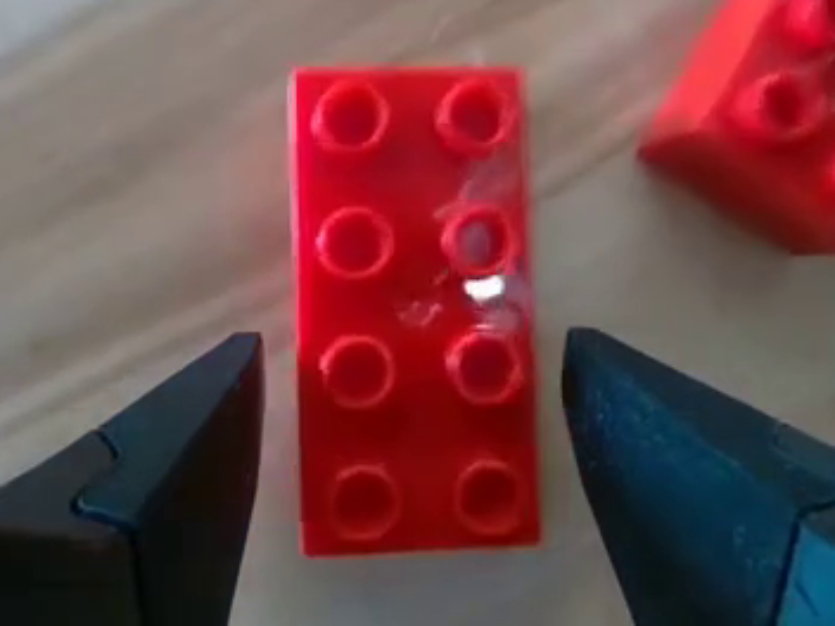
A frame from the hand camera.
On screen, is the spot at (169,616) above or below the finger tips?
The spot at (169,616) appears below the finger tips in the image.
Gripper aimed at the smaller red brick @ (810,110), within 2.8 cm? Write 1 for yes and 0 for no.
0
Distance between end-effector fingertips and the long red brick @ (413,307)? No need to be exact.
1 cm, roughly.
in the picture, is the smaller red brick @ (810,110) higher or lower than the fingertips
In the picture, the smaller red brick @ (810,110) appears higher than the fingertips.
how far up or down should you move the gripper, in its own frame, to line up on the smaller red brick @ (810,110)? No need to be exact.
The gripper should go 3 cm up.
